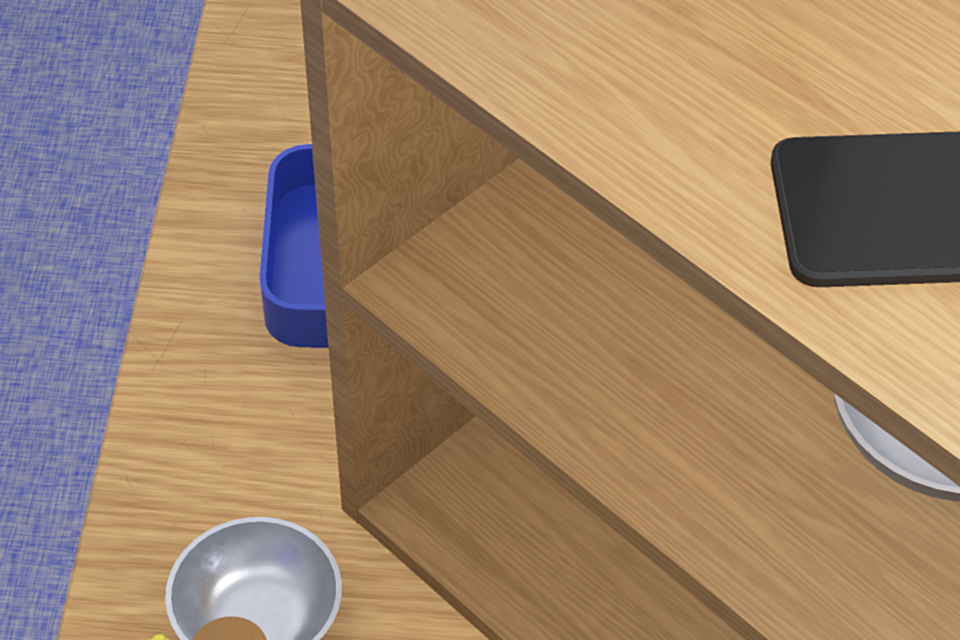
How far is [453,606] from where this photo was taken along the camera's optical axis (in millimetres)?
1178

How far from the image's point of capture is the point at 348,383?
110.8 cm

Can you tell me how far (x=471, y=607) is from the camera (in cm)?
116.4

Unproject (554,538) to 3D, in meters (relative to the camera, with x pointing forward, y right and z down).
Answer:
(1.192, 0.042, 0.122)

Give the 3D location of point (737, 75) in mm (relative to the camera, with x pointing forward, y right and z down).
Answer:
(860, 104, -98)

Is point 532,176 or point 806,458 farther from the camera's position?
point 532,176

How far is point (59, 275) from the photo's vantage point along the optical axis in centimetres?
215.3

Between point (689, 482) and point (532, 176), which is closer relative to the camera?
point (689, 482)

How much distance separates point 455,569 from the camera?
3.867 feet

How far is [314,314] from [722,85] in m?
0.462

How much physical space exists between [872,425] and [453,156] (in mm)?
242

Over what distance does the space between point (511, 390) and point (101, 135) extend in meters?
1.351

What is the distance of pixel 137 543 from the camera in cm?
120.4

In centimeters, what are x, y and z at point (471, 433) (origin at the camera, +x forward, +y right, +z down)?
(123.5, -0.5, 6.6)

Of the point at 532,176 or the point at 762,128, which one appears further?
the point at 532,176

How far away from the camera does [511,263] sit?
3.466ft

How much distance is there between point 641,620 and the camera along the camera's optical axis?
3.804 feet

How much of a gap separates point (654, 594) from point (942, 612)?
0.259 m

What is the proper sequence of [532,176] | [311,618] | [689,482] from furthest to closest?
[311,618] > [532,176] > [689,482]

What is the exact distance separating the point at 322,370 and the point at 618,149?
48.0 centimetres

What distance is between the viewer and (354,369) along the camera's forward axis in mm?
1104

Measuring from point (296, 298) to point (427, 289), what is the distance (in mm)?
278

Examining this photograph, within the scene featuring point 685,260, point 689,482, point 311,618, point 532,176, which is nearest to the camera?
point 685,260
